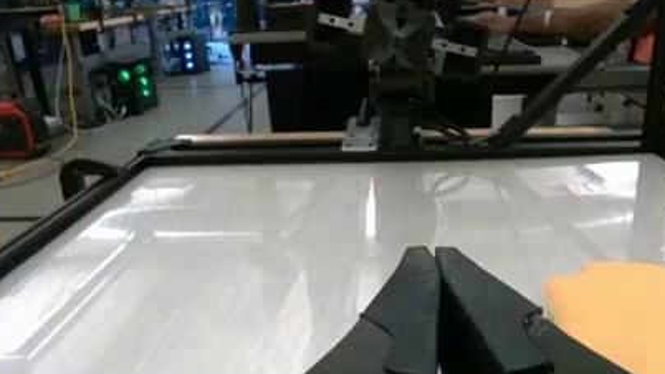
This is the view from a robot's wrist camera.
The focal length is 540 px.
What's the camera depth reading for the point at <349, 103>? 5.0 ft
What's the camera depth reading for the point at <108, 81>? 13.4 ft
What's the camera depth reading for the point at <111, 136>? 11.9 ft
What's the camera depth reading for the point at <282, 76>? 5.1 ft
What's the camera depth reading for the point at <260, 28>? 4.1 ft
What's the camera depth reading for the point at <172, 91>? 16.3 ft
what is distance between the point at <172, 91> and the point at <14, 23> 4.6 ft
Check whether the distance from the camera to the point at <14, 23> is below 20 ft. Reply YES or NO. YES
